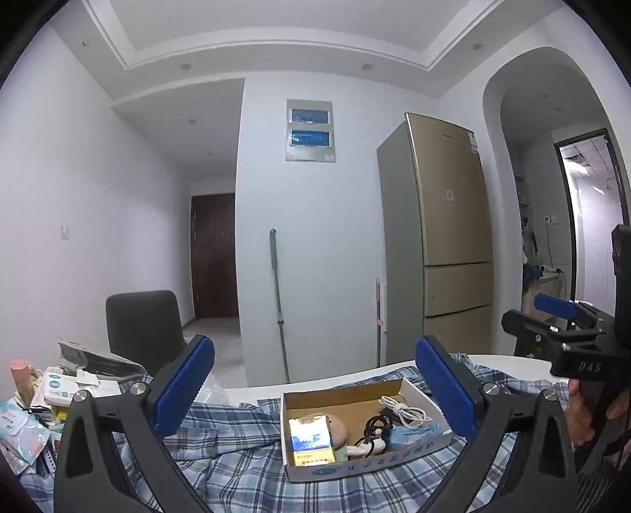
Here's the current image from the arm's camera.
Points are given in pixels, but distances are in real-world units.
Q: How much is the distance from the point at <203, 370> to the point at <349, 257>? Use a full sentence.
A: The distance of the point at <203, 370> from the point at <349, 257> is about 4.8ft.
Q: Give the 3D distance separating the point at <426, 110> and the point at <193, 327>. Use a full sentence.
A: As the crow flies, the point at <426, 110> to the point at <193, 327> is 13.5ft.
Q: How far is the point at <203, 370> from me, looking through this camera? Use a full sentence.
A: The point at <203, 370> appears at a camera distance of 0.3ft.
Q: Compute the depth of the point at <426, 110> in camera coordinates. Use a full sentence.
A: From where the picture was taken, the point at <426, 110> is about 5.4ft away.
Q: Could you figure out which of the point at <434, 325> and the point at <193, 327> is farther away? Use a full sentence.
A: Between the point at <434, 325> and the point at <193, 327>, the one lying at greater depth is the point at <193, 327>.
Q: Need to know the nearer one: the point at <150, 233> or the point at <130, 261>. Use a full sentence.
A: Comparing the point at <150, 233> with the point at <130, 261>, the nearer to the camera is the point at <130, 261>.
